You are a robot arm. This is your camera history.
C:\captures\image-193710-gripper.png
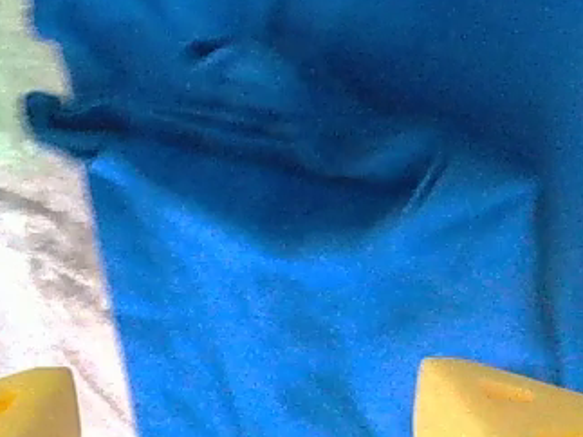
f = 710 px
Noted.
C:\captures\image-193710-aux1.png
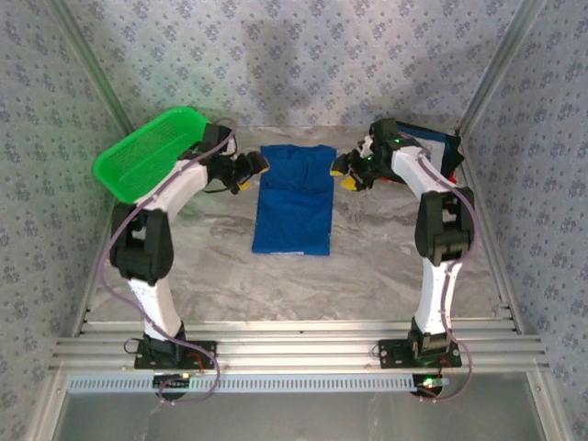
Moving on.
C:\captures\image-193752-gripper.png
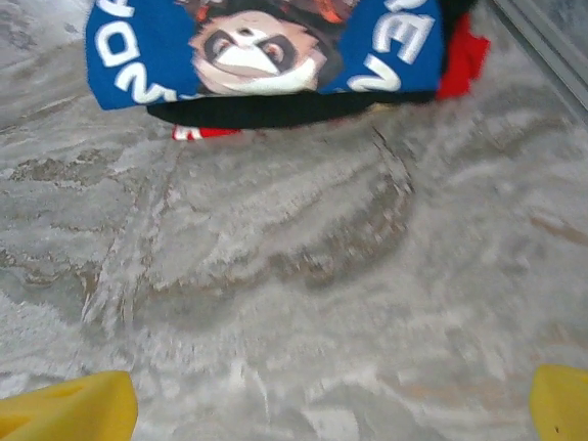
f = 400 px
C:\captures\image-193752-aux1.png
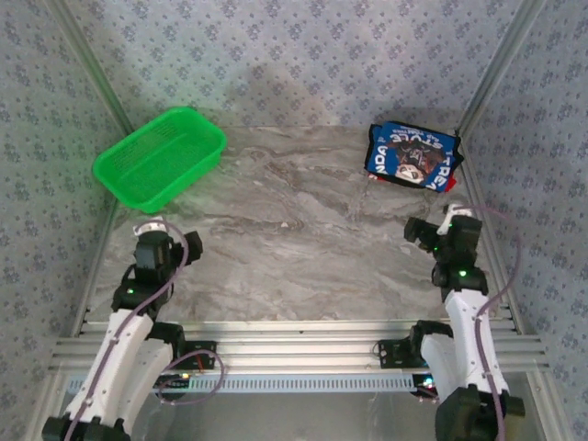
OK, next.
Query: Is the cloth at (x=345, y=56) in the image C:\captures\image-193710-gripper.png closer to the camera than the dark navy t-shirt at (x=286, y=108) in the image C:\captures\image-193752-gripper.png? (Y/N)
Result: Y
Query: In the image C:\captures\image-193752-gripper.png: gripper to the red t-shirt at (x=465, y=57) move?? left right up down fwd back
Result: 104 mm right; 66 mm up; 260 mm forward
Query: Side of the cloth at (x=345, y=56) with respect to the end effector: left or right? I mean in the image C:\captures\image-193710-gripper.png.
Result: right
